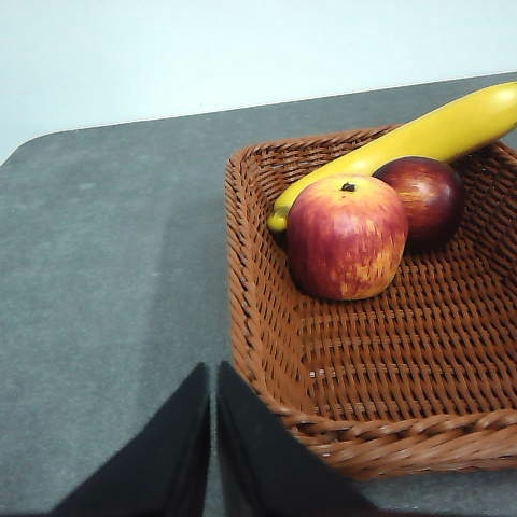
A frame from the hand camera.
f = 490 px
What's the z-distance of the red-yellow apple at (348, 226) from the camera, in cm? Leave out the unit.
27

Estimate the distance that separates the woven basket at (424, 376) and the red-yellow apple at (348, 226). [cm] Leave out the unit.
9

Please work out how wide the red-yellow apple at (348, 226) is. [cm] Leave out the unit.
7

